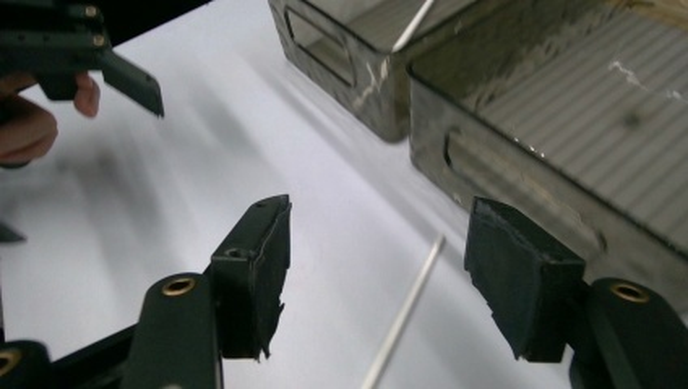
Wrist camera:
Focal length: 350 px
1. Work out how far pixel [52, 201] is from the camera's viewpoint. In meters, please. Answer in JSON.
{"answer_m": 0.276}
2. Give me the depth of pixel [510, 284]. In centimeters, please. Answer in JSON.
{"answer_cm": 7.8}
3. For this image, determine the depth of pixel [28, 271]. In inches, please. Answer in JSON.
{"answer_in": 9.6}
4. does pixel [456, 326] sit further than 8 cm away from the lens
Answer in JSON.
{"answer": true}
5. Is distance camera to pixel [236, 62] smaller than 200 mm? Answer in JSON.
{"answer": false}
